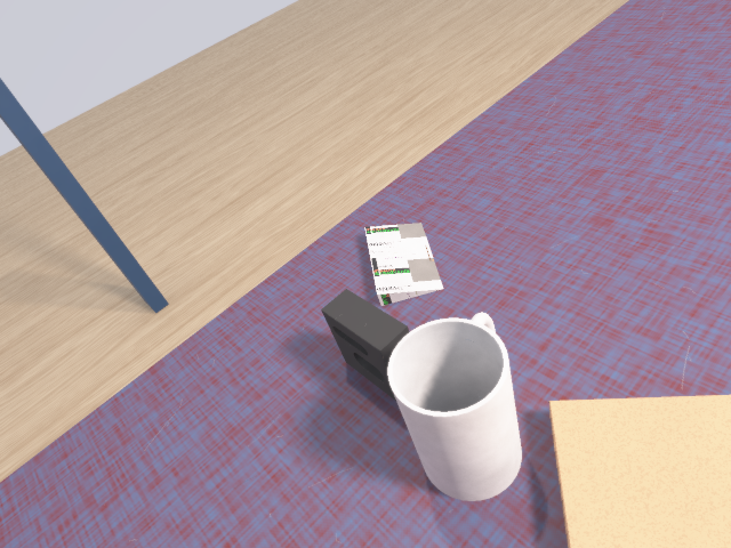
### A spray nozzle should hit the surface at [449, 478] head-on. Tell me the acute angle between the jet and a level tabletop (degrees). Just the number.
0

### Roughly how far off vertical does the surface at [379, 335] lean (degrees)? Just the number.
90

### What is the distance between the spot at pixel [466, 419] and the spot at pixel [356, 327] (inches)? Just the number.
6

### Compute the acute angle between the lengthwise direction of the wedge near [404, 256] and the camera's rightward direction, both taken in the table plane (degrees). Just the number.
84

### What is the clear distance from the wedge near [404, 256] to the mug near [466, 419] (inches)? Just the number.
5

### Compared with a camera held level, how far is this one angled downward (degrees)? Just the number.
40

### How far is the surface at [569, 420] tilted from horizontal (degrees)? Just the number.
0

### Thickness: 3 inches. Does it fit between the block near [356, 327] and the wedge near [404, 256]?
no

